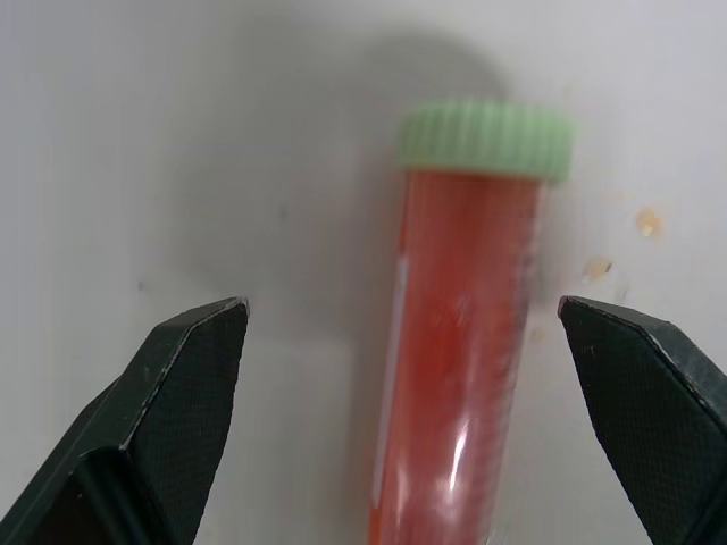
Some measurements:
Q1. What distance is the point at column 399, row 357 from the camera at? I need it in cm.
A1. 9.8 centimetres

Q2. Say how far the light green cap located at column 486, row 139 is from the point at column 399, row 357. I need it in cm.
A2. 4.8 centimetres

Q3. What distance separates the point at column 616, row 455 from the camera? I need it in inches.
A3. 3.1 inches

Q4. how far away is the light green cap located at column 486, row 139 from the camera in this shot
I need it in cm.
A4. 8.1 centimetres

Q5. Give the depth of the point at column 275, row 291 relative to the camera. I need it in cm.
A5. 11.0 centimetres

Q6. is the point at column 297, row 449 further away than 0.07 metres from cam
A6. yes

